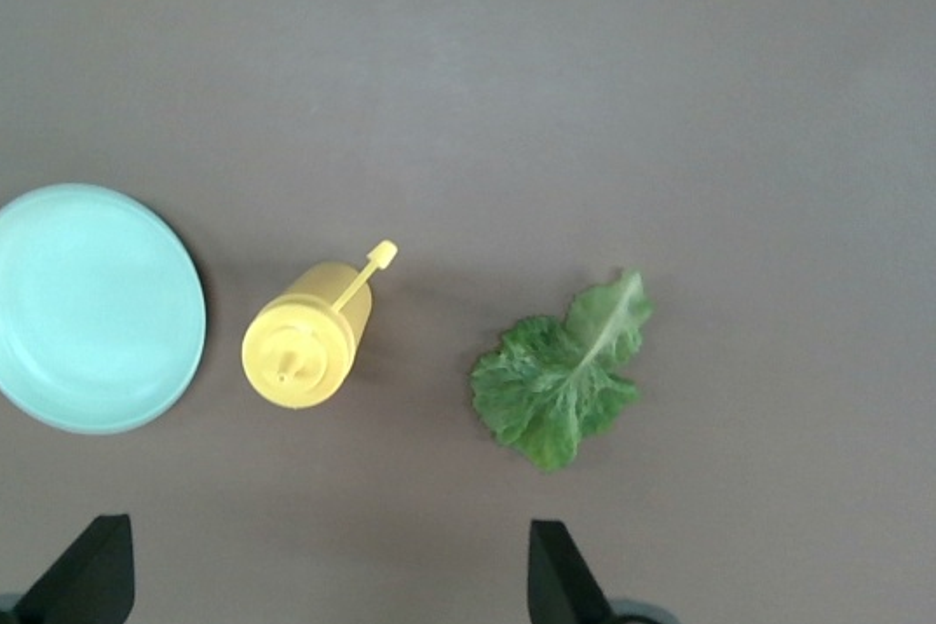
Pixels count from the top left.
the leaf breadth (m) = 0.102
the leaf major axis length (m) = 0.159
the mint-green plate range from camera (m) = 0.552
